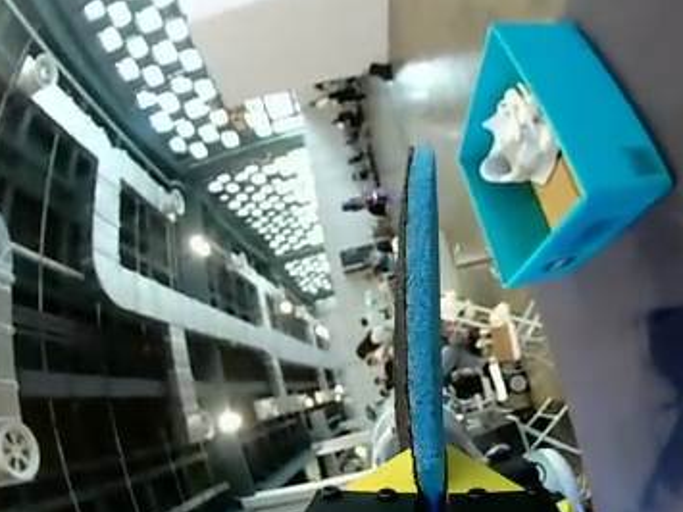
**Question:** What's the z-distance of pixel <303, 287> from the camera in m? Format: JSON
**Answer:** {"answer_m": 8.53}

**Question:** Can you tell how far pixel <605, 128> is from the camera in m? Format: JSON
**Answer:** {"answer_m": 0.39}

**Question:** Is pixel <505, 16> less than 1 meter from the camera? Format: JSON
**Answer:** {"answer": false}

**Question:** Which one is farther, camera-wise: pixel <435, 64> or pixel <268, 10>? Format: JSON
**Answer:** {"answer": "pixel <268, 10>"}

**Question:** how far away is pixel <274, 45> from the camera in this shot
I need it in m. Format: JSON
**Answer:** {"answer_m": 5.41}

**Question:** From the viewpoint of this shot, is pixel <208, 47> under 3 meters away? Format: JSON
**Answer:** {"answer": false}

